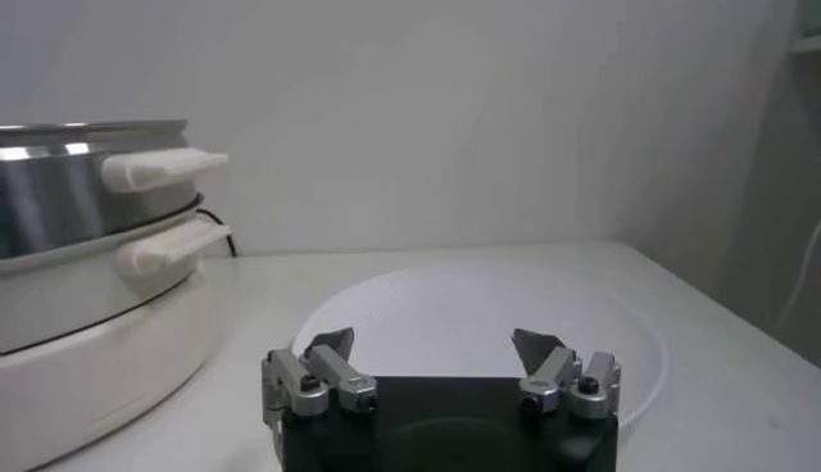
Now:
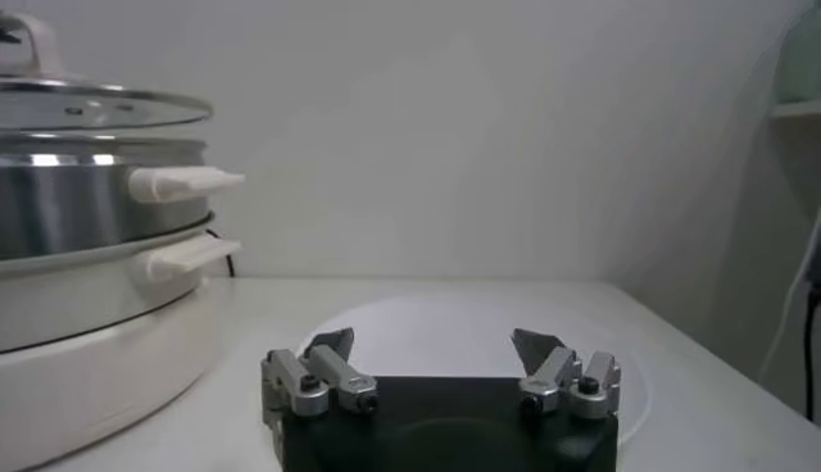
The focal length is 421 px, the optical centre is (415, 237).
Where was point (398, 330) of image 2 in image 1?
[402, 304]
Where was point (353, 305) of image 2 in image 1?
[355, 281]
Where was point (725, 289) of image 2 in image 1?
[739, 241]
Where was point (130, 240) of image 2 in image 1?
[113, 232]
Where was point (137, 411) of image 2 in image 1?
[141, 403]
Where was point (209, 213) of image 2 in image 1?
[197, 196]
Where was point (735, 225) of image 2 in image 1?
[750, 174]
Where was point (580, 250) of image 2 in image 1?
[587, 210]
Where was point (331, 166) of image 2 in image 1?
[325, 137]
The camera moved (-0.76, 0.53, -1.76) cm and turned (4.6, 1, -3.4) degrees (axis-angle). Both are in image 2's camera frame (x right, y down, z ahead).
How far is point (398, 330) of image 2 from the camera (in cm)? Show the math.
Match in image 1: (402, 304)
Lens distortion: small
With the camera's turn undone = (402, 304) rotated by (-4.6, -1, 3.4) degrees = (389, 338)
Shift in x = 389 - 398 = -9 px, too small to triangulate
Depth ≈ 47.0 cm
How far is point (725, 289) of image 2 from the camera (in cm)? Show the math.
Match in image 1: (739, 241)
Lens distortion: small
With the camera's turn undone = (739, 241) rotated by (-4.6, -1, 3.4) degrees = (727, 294)
Shift in y = 294 - 289 = 5 px, too small to triangulate
Depth ≈ 68.5 cm
